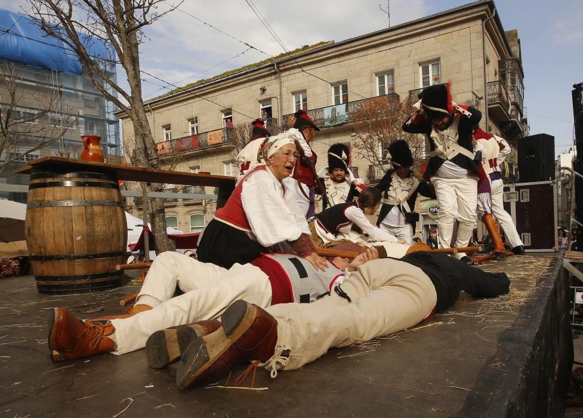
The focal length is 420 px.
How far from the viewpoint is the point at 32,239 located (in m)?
3.74

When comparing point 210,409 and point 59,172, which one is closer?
point 210,409

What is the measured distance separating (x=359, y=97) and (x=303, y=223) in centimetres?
2131

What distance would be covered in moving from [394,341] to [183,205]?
28917 millimetres

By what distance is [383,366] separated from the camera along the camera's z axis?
1689 millimetres

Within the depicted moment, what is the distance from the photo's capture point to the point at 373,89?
22516 mm

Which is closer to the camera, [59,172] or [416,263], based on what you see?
[416,263]

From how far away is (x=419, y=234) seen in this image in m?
21.5

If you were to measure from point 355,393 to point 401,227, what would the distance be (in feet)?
15.5

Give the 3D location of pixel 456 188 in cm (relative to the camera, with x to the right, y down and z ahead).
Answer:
(201, -24, 516)

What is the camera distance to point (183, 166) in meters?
30.2

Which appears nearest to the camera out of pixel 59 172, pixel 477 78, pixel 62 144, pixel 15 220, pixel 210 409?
pixel 210 409

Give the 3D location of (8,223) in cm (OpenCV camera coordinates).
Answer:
(-572, 30, 858)

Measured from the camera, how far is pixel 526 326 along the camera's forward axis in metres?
2.09

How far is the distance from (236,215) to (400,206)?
12.2 feet

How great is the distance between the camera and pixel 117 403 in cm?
144

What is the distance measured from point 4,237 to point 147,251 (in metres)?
3.57

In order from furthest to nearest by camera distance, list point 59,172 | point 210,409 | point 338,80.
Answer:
point 338,80 > point 59,172 > point 210,409

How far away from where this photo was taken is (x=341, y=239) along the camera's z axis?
4434 millimetres

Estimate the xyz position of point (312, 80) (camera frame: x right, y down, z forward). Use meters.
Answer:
(1.24, -7.40, 24.52)

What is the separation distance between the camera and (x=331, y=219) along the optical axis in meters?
4.62

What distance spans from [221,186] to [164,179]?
2.87ft
